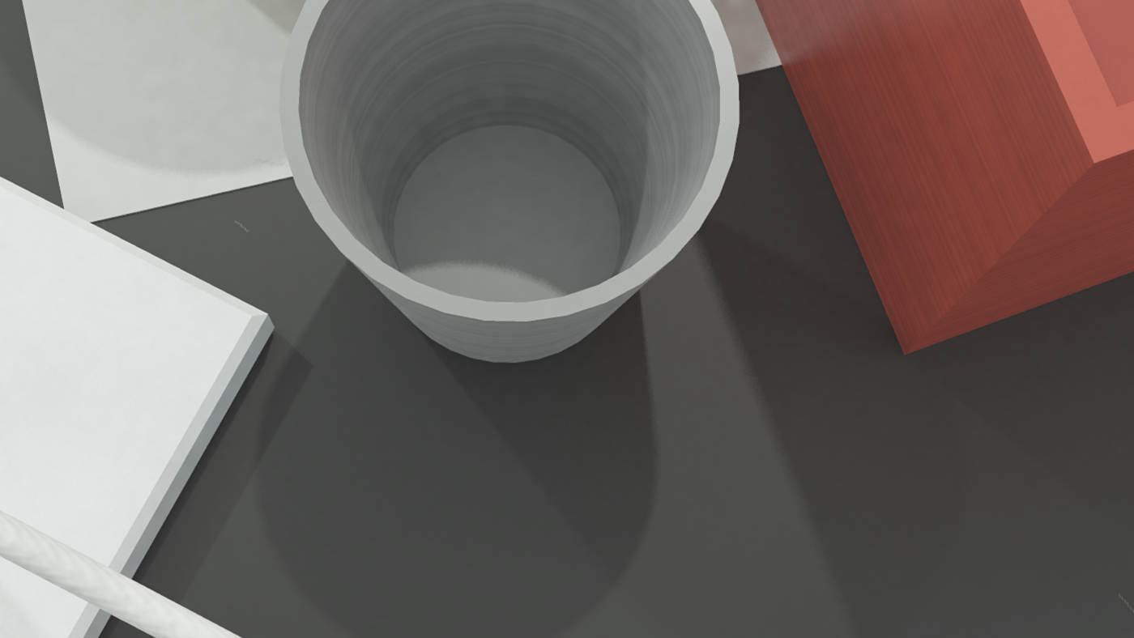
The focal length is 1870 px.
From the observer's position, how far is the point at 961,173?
0.303 meters

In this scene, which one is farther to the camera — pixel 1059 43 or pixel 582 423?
pixel 582 423

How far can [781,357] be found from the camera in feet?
1.207

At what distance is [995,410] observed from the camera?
0.367 m

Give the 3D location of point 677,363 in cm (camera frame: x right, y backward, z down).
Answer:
(2.2, -36.7, 0.9)

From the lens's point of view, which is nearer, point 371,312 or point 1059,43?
point 1059,43

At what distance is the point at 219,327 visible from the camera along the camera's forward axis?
350 millimetres

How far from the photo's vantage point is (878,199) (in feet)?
1.148

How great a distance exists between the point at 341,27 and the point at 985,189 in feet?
0.351

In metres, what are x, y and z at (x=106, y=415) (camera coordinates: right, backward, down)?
(-0.085, -0.345, 0.018)

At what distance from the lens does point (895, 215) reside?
0.343 m

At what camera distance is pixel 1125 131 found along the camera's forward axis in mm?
253

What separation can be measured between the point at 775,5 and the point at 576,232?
0.060m

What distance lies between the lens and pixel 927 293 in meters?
0.341

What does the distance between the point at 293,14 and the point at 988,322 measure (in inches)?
6.01

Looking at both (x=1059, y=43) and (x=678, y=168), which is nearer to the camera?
(x=1059, y=43)

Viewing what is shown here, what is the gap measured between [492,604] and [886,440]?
3.27 inches

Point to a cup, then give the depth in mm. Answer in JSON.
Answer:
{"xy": [509, 154], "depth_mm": 371}
